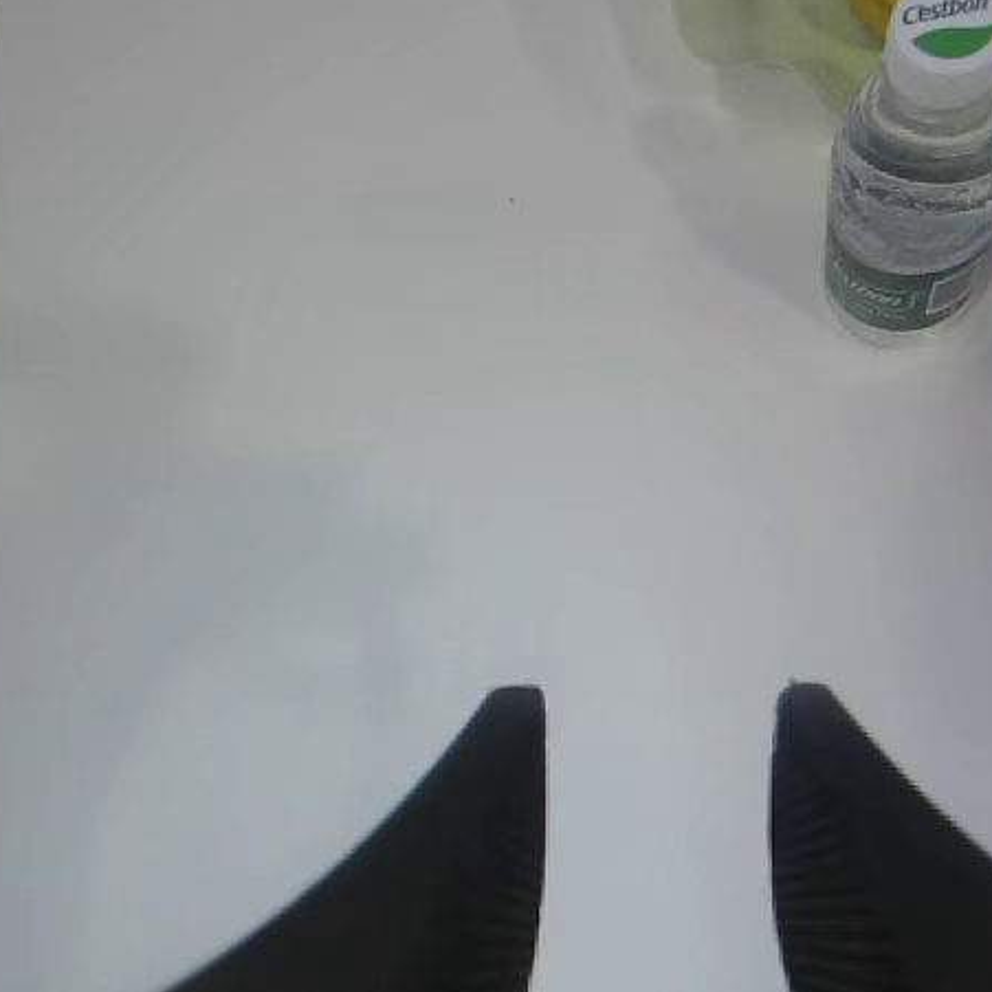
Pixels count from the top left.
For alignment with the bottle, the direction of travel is right.
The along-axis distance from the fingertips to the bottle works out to 224 mm.
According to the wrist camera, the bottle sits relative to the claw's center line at 52 mm up.
